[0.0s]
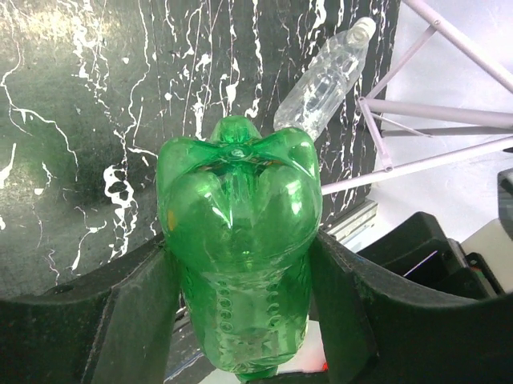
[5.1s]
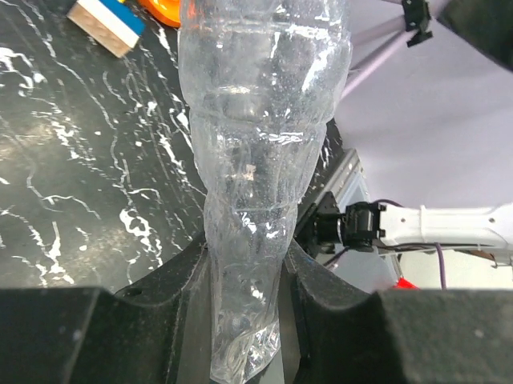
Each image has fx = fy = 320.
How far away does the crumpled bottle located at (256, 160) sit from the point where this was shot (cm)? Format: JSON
{"result_cm": 8.5}
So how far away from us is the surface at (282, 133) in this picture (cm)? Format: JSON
{"result_cm": 8.3}
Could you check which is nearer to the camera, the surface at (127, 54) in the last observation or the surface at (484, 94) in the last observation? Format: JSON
{"result": "surface at (127, 54) in the last observation"}
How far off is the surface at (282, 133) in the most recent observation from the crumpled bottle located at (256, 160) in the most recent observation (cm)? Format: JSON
{"result_cm": 1.0}
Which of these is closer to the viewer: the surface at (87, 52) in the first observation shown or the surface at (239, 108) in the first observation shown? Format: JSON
{"result": "surface at (87, 52) in the first observation shown"}
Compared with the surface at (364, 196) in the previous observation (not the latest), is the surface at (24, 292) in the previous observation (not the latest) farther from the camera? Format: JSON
{"result": false}
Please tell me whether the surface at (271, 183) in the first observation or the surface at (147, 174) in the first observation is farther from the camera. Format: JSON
{"result": "surface at (147, 174) in the first observation"}
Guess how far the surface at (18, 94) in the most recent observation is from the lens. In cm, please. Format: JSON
{"result_cm": 29.5}
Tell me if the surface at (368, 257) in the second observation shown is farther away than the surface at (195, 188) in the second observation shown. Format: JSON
{"result": true}
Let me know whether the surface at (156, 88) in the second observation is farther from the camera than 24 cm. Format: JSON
{"result": true}
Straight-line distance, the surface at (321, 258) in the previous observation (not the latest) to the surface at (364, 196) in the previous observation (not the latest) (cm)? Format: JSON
{"result_cm": 64.7}
